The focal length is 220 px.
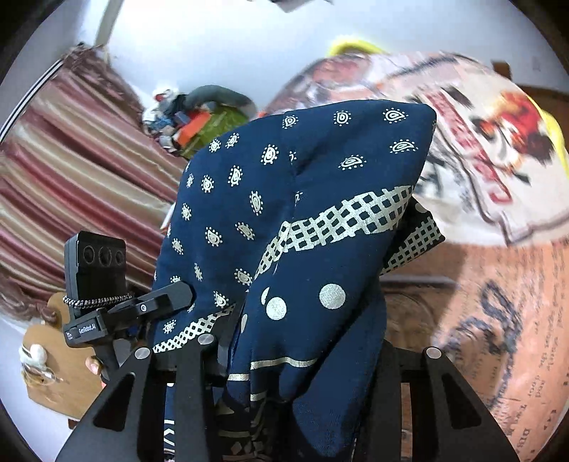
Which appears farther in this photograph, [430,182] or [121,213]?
[121,213]

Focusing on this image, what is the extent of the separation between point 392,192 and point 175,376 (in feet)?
0.374

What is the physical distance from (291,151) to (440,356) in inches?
4.63

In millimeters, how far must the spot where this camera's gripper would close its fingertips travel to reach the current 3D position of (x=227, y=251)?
48

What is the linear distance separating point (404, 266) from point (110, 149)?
2051 mm

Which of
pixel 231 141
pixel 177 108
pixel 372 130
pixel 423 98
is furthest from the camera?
pixel 177 108

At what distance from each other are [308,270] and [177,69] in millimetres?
1961

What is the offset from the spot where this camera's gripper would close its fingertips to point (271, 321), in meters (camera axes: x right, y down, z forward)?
(-0.006, -0.007, -0.053)

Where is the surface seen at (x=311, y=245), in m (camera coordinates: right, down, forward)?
(0.009, 0.002, 0.082)

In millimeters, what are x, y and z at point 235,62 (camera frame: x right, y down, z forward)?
(-355, -1232, 1118)

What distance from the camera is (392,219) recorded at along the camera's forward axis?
0.250 feet

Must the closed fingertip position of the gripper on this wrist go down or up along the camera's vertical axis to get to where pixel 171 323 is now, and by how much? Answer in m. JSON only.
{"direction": "down", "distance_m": 0.027}

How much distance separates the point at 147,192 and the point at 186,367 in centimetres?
189.3

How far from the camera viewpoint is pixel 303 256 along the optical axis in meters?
0.082

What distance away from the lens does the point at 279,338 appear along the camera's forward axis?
74 millimetres

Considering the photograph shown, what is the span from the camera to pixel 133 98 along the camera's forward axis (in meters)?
1.364

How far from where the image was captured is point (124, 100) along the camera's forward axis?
1285 millimetres

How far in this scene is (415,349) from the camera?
0.172 m

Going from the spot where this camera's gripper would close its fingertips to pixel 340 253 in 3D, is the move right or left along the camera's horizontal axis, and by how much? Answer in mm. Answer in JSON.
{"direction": "right", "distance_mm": 18}

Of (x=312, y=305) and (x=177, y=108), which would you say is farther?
(x=177, y=108)

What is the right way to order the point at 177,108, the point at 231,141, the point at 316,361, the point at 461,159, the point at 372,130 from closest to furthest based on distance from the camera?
1. the point at 316,361
2. the point at 372,130
3. the point at 231,141
4. the point at 461,159
5. the point at 177,108

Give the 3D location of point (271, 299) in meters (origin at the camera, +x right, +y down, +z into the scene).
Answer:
(-0.006, 0.022, 0.080)

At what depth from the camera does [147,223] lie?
149.8cm

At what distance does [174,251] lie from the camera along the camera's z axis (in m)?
0.154

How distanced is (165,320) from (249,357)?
0.369 ft

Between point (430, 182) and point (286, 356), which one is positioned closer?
point (286, 356)

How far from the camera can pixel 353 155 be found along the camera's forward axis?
0.096 metres
